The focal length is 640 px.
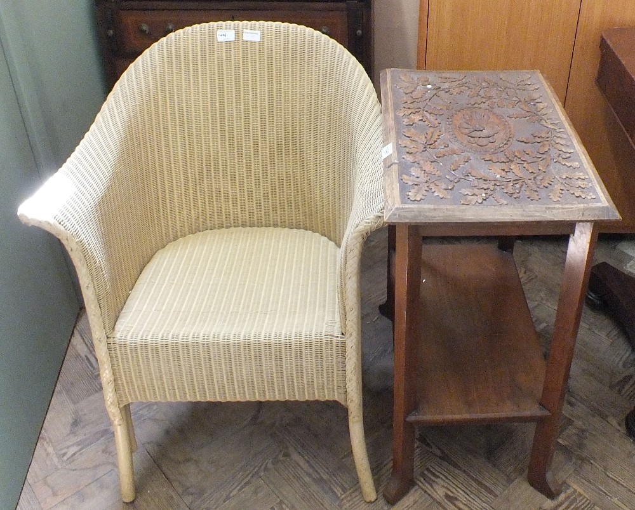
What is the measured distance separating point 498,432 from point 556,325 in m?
0.45

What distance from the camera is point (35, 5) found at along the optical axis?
1.51m

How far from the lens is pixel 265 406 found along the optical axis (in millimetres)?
1545

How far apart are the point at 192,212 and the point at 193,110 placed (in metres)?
0.23

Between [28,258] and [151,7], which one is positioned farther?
[151,7]

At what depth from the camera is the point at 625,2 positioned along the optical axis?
63.3 inches

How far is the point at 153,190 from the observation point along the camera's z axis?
4.57 ft

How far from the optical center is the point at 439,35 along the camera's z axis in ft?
5.49

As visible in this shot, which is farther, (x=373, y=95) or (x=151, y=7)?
(x=151, y=7)

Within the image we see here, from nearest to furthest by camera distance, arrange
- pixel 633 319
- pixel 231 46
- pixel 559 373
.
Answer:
1. pixel 559 373
2. pixel 231 46
3. pixel 633 319

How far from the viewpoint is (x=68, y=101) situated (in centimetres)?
170

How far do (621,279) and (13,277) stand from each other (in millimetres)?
1540

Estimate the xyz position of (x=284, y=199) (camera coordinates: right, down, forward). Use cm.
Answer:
(-8, -13, 148)

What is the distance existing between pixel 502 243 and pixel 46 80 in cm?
121

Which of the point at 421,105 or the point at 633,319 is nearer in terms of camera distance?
the point at 421,105

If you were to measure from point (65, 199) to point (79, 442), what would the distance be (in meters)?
0.66

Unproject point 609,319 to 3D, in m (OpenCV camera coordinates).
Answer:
(0.81, 0.18, 1.77)

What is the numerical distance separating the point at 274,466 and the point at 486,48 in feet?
3.87

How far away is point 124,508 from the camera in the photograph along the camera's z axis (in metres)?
1.32

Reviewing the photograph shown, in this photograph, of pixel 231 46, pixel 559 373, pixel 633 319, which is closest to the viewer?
pixel 559 373

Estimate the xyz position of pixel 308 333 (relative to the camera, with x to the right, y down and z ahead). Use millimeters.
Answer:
(-15, 139, 1141)

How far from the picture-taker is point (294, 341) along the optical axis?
114 cm

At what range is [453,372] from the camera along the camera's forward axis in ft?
4.29
